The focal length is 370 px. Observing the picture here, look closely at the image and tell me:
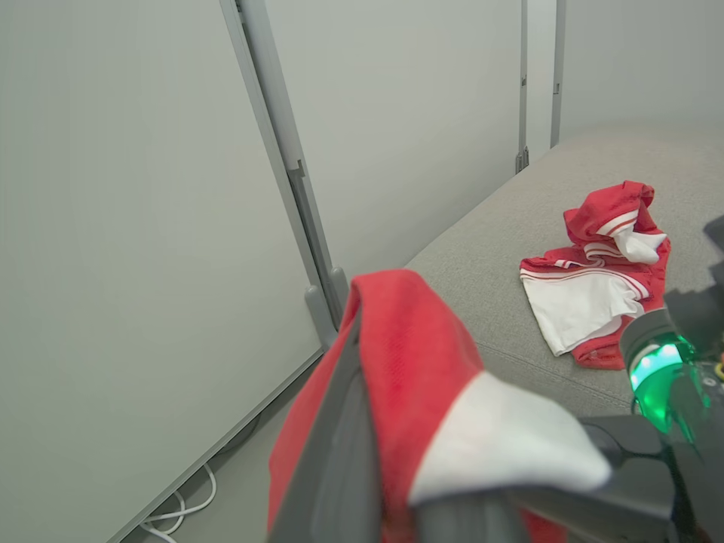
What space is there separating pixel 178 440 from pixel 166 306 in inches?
9.85

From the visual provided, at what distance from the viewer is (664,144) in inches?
29.89

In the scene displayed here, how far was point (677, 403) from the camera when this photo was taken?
12.3cm

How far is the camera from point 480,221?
669 mm

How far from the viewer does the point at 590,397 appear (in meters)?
0.35

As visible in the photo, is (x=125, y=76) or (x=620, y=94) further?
(x=620, y=94)

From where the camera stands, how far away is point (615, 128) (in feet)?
3.26

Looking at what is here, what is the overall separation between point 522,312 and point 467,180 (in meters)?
0.87

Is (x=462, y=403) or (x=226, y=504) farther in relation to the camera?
(x=226, y=504)

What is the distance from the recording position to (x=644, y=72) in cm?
100.5

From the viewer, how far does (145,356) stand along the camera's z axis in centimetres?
60.7

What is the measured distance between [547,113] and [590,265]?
3.777ft

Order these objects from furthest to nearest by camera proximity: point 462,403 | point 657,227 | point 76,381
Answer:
1. point 76,381
2. point 657,227
3. point 462,403

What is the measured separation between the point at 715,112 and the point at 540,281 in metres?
1.04

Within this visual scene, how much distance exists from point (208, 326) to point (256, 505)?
0.34 meters

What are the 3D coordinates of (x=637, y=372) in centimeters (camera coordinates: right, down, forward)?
(12.1, 4.5, 14.8)

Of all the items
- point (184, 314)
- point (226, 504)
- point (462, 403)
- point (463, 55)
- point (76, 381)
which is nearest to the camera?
point (462, 403)

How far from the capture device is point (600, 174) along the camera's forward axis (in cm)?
68.8

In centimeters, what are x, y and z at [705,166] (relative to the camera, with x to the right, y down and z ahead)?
(67.7, -20.8, 62.9)

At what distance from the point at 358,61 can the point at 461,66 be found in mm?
424

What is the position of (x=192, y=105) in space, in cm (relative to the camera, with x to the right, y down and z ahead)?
(-25.3, -25.1, 57.1)

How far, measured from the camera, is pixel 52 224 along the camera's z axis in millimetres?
487
